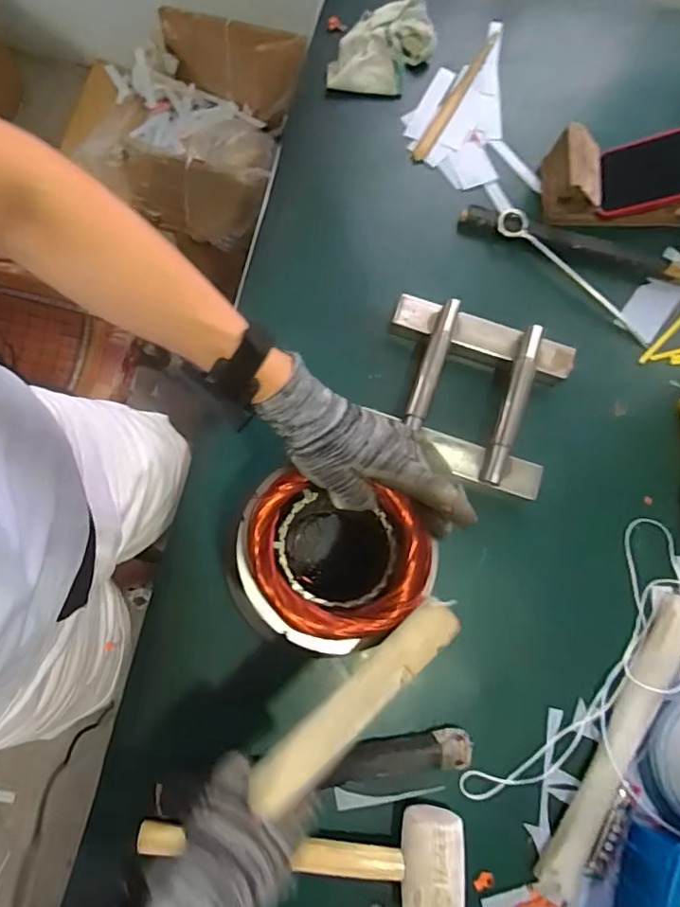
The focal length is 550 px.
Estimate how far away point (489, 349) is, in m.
0.567
